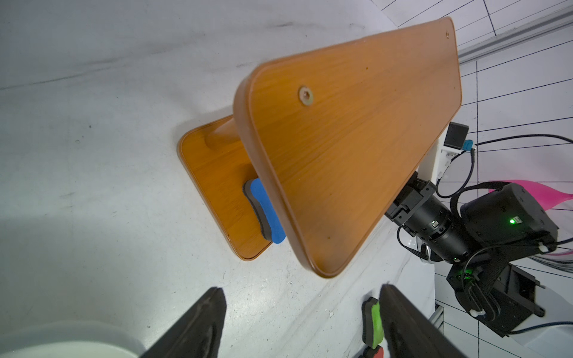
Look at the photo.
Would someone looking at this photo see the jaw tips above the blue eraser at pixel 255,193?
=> No
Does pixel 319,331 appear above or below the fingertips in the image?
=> Below
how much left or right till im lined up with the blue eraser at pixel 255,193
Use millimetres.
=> 40 millimetres to the left
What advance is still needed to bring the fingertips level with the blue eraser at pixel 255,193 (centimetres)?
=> About 10.9 centimetres
